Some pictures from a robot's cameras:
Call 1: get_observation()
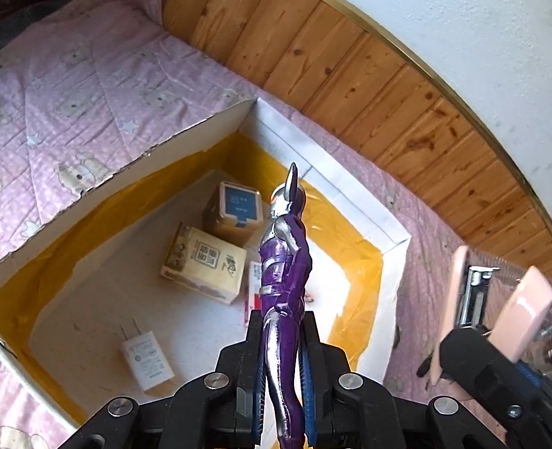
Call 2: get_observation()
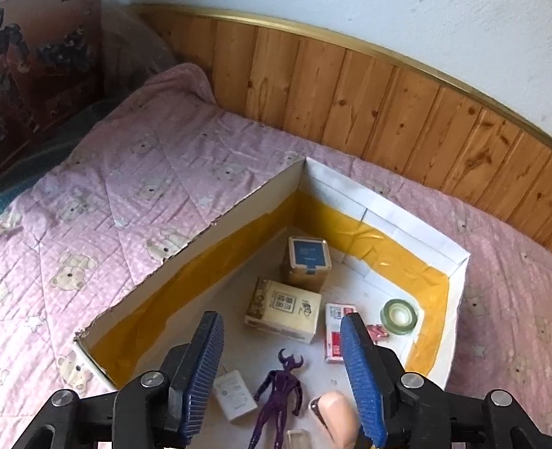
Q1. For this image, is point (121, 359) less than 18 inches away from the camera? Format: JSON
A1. {"result": true}

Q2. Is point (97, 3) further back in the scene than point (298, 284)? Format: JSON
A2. {"result": true}

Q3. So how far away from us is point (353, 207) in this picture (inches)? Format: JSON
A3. {"result_in": 13.9}

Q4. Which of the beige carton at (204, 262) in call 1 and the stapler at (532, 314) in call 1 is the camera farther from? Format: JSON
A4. {"result": "beige carton"}

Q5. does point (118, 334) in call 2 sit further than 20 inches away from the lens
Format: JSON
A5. {"result": false}

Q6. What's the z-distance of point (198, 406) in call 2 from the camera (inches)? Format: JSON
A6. {"result_in": 2.9}

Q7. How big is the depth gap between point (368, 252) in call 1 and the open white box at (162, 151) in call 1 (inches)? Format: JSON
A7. {"result_in": 5.3}

